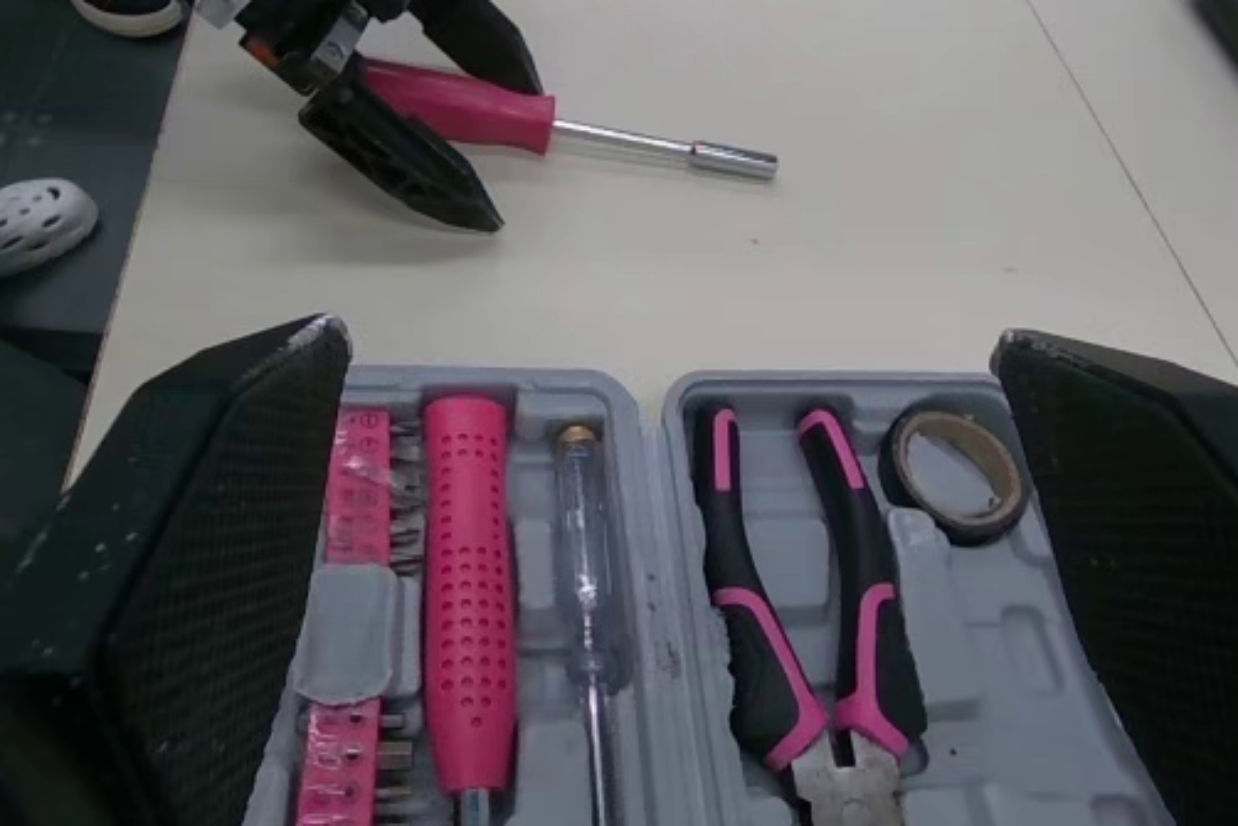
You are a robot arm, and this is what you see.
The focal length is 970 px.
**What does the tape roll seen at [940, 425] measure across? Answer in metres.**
~0.043 m

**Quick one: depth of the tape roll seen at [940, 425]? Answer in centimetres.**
~29.6 cm

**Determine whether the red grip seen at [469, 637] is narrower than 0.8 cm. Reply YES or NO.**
NO

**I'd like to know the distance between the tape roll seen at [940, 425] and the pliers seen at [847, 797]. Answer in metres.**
~0.116 m

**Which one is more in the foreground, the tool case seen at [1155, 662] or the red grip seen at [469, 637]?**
The tool case

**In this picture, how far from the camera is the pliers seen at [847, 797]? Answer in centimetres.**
~22.3 cm

